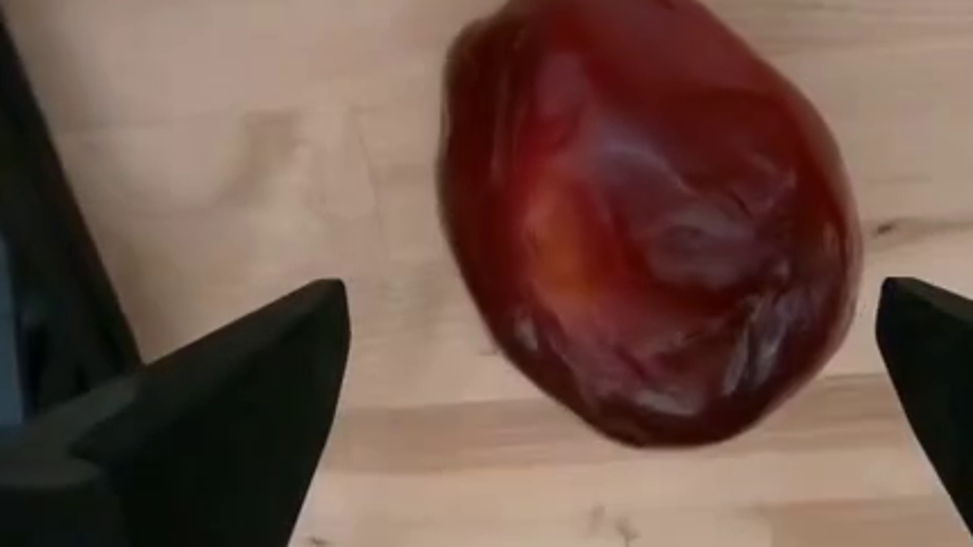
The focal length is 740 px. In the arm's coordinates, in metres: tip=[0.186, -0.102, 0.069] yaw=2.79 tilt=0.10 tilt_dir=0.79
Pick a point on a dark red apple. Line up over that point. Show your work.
Dark red apple: pixel (652, 214)
Where the gripper would land: (606, 312)
Gap right in the image ≈ 0.007 m
Gap up in the image ≈ 0.014 m
Image right, in the arm's axes = (cos(yaw), sin(yaw)) = (cos(2.79), sin(2.79)) = (-0.939, 0.344)
Image up, in the arm's axes = (-sin(yaw), cos(yaw)) = (-0.344, -0.939)
Move = gap right × image right + gap up × image up = 0.007 × (-0.939, 0.344) + 0.014 × (-0.344, -0.939) = (-0.011, -0.011) m
Goal = tip + move = (0.186, -0.102) + (-0.011, -0.011) = (0.175, -0.113) m
Length of the move = √((-0.011)² + (-0.011)²) = 0.016 m
Lined up to begin with (within 0.02 m)? 0.016 < 0.02, so yes
